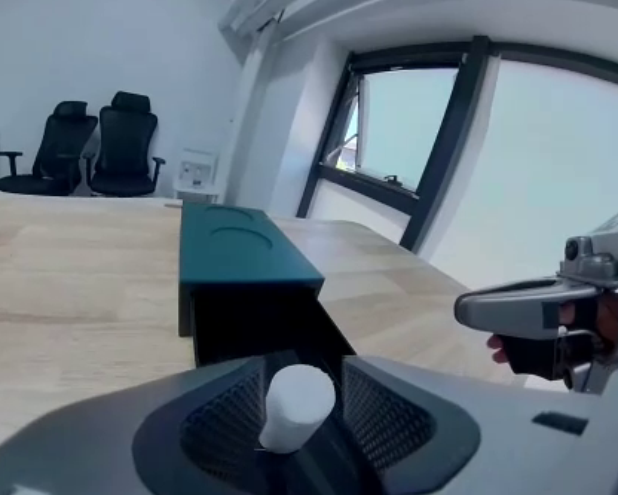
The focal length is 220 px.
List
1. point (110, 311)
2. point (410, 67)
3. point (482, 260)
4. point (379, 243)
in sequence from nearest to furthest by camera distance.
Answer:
point (110, 311) < point (379, 243) < point (482, 260) < point (410, 67)

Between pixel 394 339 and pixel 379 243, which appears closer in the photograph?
pixel 394 339

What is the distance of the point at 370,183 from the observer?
4.078 feet

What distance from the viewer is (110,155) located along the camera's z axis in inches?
58.03

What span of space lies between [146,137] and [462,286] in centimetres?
244.0

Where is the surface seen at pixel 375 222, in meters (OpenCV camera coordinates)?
(0.388, -0.150, 1.281)

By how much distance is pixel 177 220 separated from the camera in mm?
439

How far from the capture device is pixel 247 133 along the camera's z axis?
6.917 feet

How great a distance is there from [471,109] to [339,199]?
0.946 metres

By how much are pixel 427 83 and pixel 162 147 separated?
7.426 feet

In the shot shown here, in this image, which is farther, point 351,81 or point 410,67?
point 351,81

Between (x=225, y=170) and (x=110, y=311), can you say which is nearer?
(x=110, y=311)

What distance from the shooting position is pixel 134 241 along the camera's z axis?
31.6cm

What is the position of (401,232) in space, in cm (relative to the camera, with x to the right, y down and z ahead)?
(49.3, -8.0, 113.8)

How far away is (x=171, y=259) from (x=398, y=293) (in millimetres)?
418

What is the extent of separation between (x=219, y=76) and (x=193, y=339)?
8.460ft

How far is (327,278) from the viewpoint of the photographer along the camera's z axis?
40.9cm

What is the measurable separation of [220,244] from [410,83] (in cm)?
153.4

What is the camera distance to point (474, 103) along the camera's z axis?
2.561 ft

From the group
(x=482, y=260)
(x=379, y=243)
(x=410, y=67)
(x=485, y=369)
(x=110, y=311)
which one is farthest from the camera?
(x=410, y=67)

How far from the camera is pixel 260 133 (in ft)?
6.021

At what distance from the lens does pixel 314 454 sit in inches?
5.38

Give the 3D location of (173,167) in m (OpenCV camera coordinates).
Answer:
(-1.377, -0.818, 2.010)
